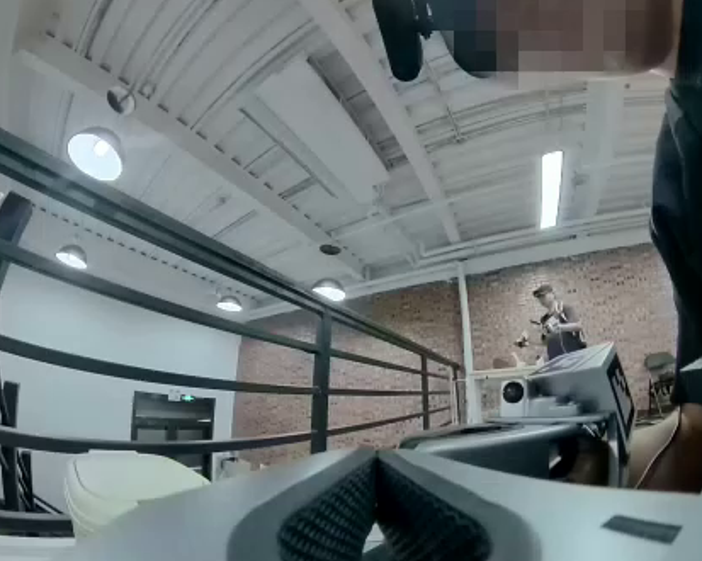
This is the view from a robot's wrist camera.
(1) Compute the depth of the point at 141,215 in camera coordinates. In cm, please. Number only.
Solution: 62.1
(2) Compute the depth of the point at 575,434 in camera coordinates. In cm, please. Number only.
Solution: 9.3
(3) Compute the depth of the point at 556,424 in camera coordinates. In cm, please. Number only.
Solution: 10.3
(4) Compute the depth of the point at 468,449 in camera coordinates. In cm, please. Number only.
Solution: 9.1
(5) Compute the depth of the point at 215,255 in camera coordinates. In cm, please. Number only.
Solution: 81.2
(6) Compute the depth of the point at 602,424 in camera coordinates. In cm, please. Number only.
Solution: 9.2
